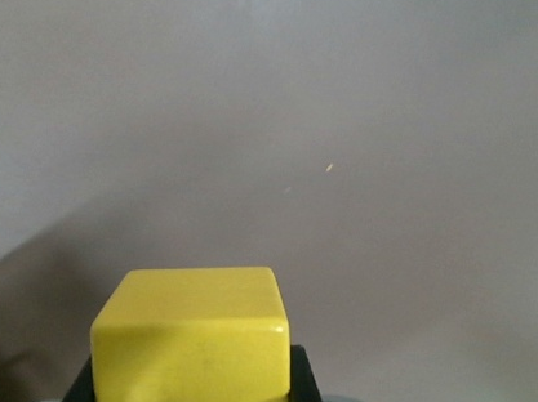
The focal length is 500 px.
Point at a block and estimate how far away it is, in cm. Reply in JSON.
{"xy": [190, 342], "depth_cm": 12.7}
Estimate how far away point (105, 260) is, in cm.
50.1
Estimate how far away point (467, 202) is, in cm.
50.2
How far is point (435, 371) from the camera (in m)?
0.552
